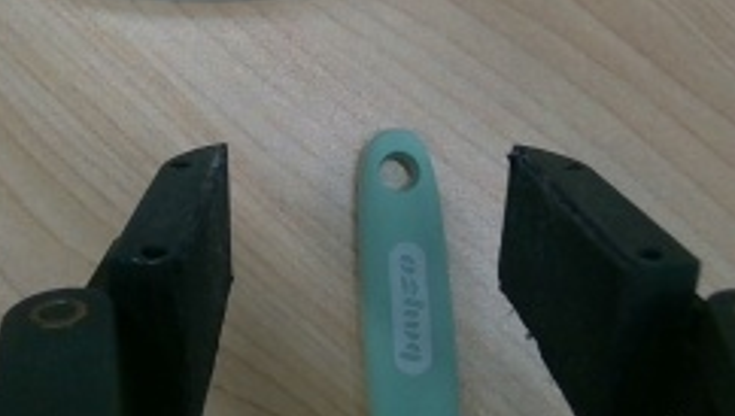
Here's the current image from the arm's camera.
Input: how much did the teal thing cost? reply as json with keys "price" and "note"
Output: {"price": null, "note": "can't tell the price from a photo"}
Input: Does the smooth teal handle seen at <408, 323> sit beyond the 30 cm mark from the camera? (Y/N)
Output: N
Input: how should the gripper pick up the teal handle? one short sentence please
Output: close both jaws evenly on its long sides and lift gently.
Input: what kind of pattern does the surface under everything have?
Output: light wood grain
